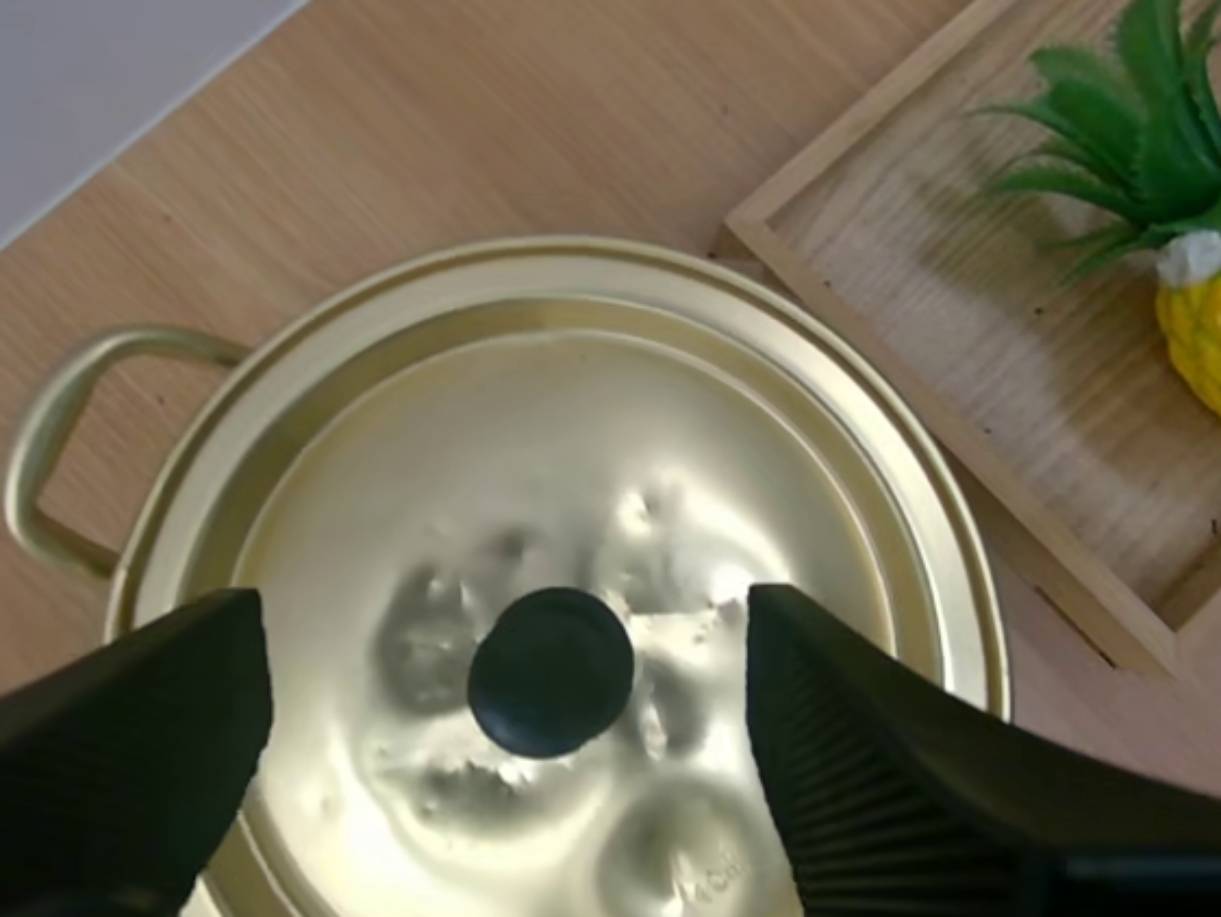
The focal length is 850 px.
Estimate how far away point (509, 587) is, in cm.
16.0
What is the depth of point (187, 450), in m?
0.165
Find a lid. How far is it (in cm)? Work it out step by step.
Position in the image: (600, 435)
Endpoints: (111, 585), (991, 585)
Size in pixels = 991 − 111 = 880 px
Real size ≈ 16.7 cm
Depth = focal length × real size ÷ size in pixels = 850 × 16.7 ÷ 880 = 16.1 cm
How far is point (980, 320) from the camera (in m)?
0.236
